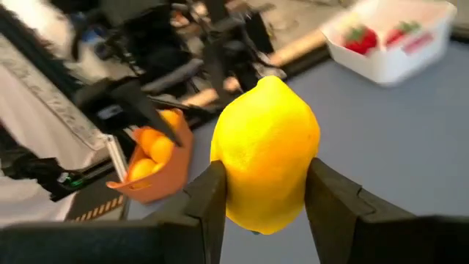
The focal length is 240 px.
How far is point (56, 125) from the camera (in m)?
2.19
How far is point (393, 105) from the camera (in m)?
0.39
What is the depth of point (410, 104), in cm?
37.9
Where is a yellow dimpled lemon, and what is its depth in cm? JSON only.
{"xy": [266, 133], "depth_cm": 9.0}
